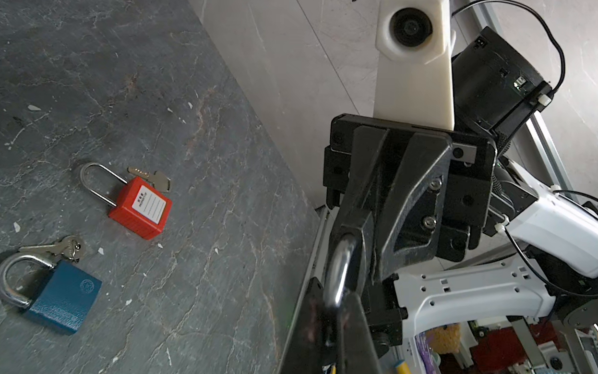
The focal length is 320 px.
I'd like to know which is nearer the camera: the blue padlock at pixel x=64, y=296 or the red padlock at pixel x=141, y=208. The blue padlock is closer to the camera.
